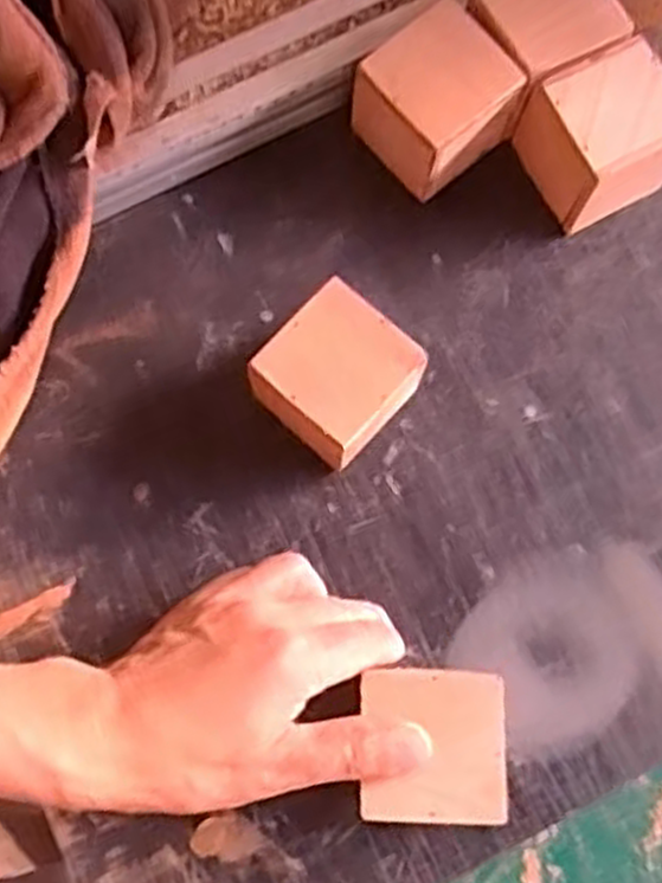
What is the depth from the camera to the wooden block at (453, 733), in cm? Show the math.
Opposite edges: (433, 669), (433, 825)
Actual span across the view ≈ 6.6 cm
Span in pixels = 825 - 669 = 156 px
Focal length ≈ 940 px
Depth = focal length * actual span / span in pixels = 940 * 6.6 / 156 = 39.8 cm
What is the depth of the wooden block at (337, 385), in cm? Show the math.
Opposite edges: (386, 317), (285, 427)
Actual span across the view ≈ 7.3 cm
Span in pixels = sqrt((386 - 285)^2 + (427 - 317)^2) = 149 px
Depth = focal length * actual span / span in pixels = 940 * 7.3 / 149 = 46.1 cm
